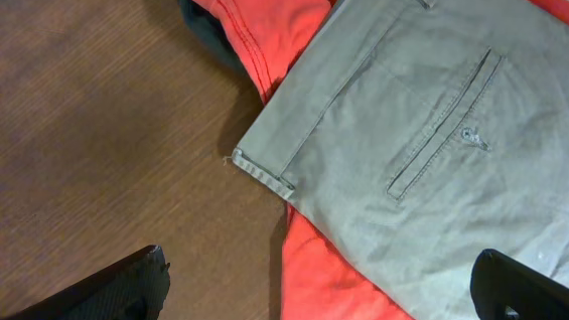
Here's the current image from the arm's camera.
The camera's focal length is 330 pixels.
To land the fingertips on the black fabric at (202,23), translate the gripper 7.7 centimetres left, 5.5 centimetres up and 15.5 centimetres forward.
To land the fingertips on the red garment at (267,1), translate the gripper 3.5 centimetres left, 6.8 centimetres up and 16.1 centimetres forward.
From the hand's current position, the welt back pocket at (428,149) is to the right.
The welt back pocket sits 23.7 centimetres from the camera.
